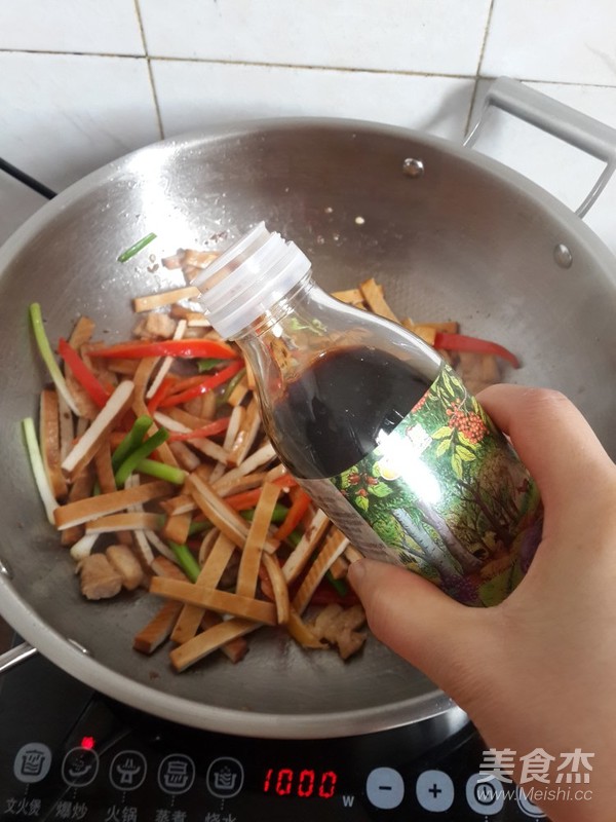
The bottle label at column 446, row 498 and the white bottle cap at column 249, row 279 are 9.5 centimeters apart.
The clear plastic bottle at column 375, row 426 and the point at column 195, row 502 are 16.9 centimeters apart.
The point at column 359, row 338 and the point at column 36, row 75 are 23.1 centimeters apart.
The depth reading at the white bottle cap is 33.0 centimeters.
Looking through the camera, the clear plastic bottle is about 35.3 centimeters away.
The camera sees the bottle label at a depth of 34.5 centimeters.
